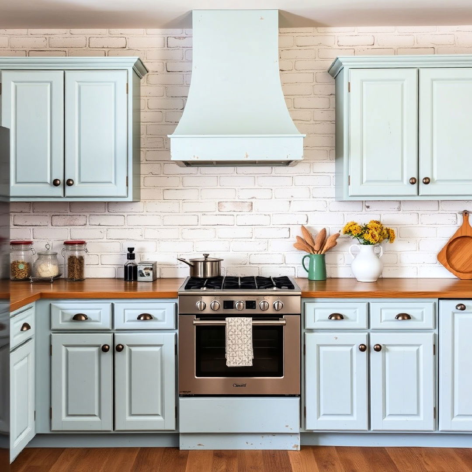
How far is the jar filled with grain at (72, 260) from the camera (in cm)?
340.8
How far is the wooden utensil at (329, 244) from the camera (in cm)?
342.8
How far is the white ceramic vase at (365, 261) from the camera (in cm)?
330.3
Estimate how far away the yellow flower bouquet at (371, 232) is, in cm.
328.1
